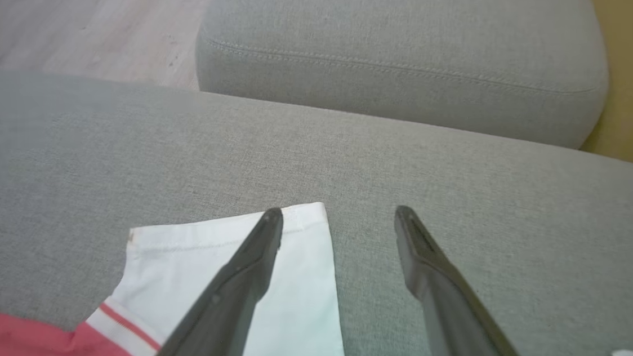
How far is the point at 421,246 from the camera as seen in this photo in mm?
82

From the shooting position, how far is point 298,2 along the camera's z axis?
0.352 metres

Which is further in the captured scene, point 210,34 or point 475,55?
point 210,34

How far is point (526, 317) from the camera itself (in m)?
0.151

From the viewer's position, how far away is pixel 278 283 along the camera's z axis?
16.7 cm

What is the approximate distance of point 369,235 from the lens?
0.182 m

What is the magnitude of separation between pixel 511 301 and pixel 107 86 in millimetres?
385

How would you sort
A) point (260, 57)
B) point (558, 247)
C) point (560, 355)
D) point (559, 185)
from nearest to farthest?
point (560, 355)
point (558, 247)
point (559, 185)
point (260, 57)

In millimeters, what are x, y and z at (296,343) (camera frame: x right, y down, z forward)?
(-11, 93, 150)

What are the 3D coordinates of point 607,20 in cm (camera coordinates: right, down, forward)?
(37.3, -20.4, 32.4)

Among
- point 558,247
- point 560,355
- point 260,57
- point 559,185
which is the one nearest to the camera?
point 560,355

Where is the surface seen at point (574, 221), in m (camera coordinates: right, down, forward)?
(0.185, 0.031, 0.182)

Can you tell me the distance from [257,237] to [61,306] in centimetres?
17.6

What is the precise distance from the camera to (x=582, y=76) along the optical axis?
292mm

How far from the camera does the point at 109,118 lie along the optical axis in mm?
260

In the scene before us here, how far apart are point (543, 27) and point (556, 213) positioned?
0.251m

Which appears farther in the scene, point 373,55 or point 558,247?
point 373,55

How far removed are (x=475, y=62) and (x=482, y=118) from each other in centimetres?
6.4

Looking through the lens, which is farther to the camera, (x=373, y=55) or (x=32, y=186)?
(x=373, y=55)

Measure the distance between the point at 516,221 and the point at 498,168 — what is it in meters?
0.047

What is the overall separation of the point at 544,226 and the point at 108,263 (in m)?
0.296

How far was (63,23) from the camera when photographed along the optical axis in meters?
1.005

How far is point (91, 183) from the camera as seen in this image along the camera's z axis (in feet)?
0.720
